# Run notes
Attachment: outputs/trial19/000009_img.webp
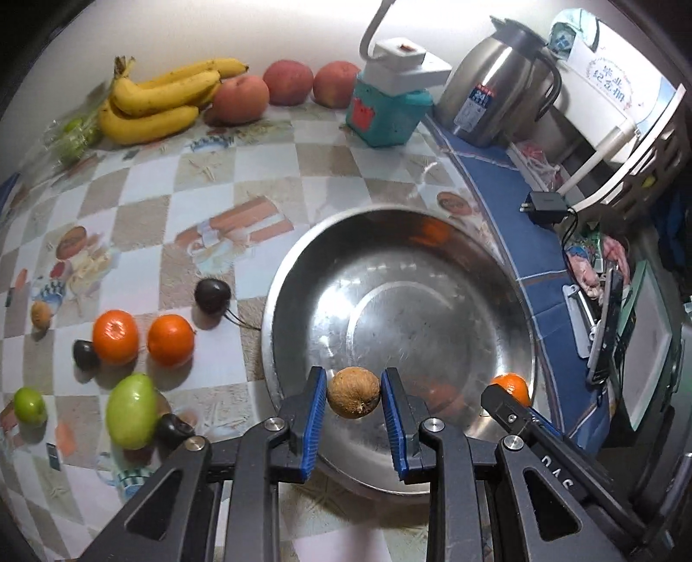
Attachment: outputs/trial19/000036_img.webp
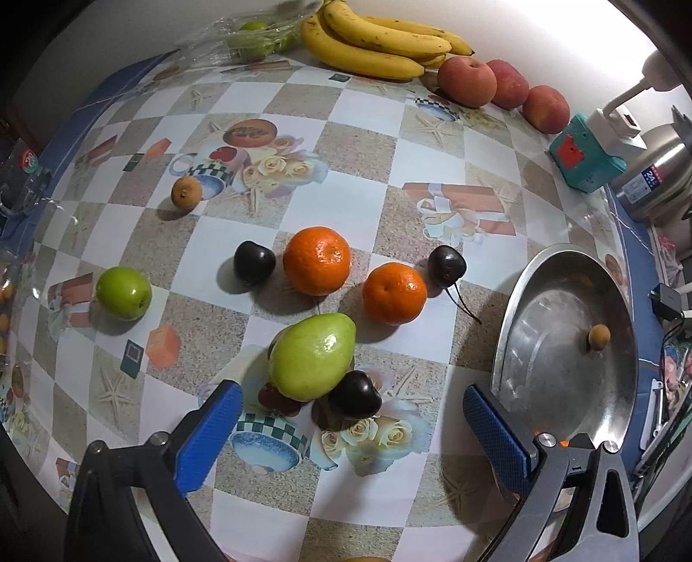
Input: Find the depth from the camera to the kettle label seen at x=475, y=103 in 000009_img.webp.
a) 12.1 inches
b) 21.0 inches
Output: a)
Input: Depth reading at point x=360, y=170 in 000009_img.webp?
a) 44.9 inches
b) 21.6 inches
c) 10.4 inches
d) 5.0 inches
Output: c)
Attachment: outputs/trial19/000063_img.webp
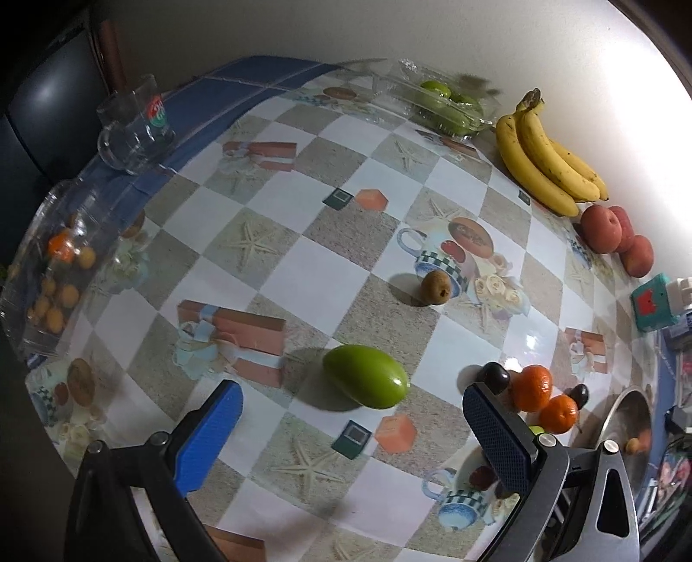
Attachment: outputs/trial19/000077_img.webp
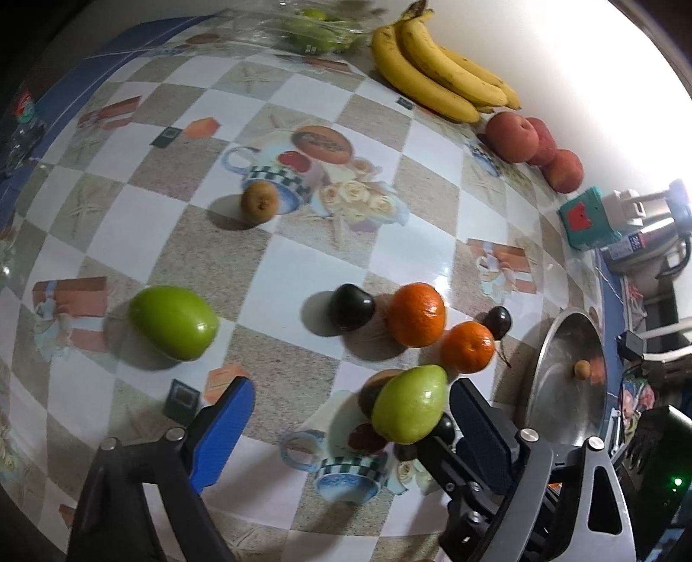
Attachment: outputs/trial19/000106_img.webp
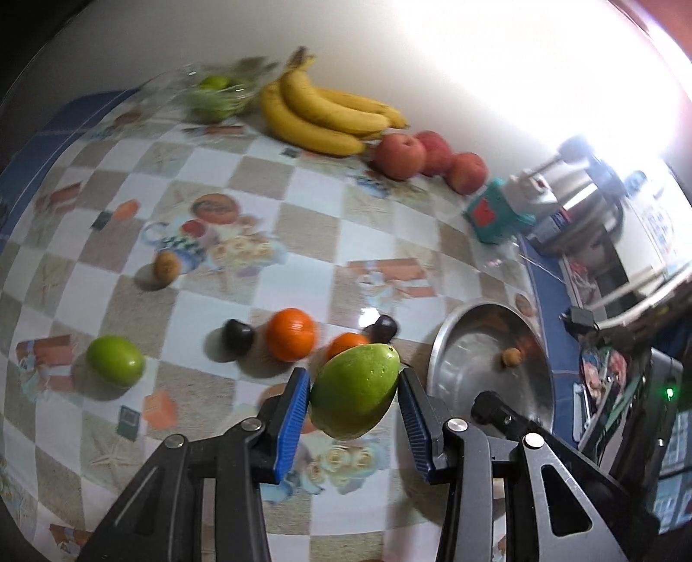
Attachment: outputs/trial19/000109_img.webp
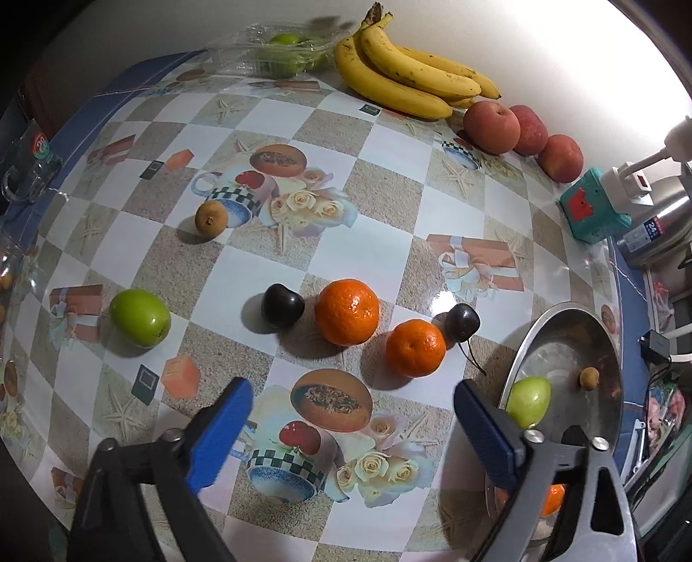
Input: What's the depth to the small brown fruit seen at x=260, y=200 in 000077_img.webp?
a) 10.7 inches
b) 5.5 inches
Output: b)
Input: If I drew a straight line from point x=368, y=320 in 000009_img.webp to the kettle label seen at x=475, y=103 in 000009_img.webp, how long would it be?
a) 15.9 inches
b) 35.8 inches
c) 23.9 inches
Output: a)
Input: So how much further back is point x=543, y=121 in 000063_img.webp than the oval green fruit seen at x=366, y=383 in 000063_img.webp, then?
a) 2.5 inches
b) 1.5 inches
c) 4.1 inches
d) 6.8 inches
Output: c)
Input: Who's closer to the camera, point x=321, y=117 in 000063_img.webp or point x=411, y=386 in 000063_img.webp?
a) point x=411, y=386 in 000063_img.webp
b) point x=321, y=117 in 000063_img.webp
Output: a)
